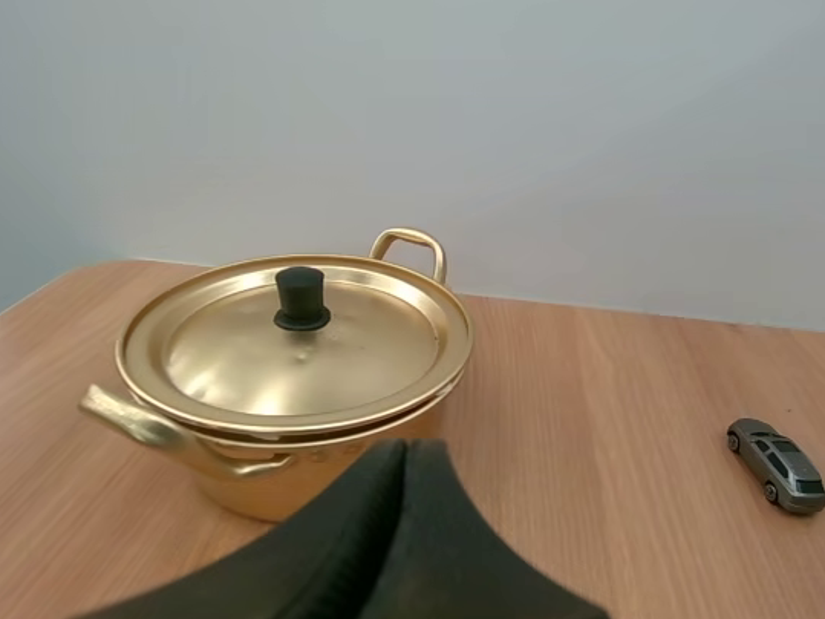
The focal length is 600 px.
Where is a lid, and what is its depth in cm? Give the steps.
Pixel: (274, 347)
Endpoints: (127, 381), (462, 309)
Size in pixels = √((462 − 127)² + (381 − 309)²) = 343 px
Actual size ≈ 16.3 cm
Depth = focal length × actual size / size in pixels = 600 × 16.3 / 343 = 28.5 cm
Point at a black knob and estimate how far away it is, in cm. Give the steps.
Pixel: (302, 311)
Endpoints: (302, 267), (302, 330)
Size in pixels = 330 − 267 = 63 px
Actual size ≈ 3.0 cm
Depth = focal length × actual size / size in pixels = 600 × 3.0 / 63 = 28.6 cm
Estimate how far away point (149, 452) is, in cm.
31.6
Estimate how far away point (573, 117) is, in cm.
42.9
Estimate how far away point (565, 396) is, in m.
0.389
